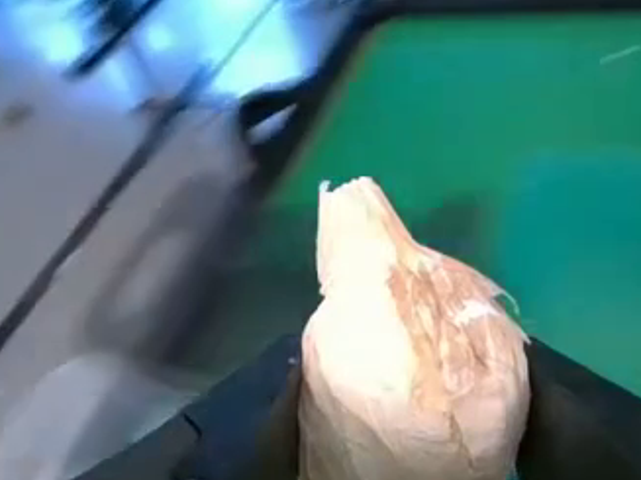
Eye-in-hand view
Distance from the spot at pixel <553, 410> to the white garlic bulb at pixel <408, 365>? I'd say 20 millimetres.
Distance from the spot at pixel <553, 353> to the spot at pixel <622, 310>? I'd say 275 millimetres.
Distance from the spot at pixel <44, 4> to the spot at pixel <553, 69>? I'd say 3355 millimetres.
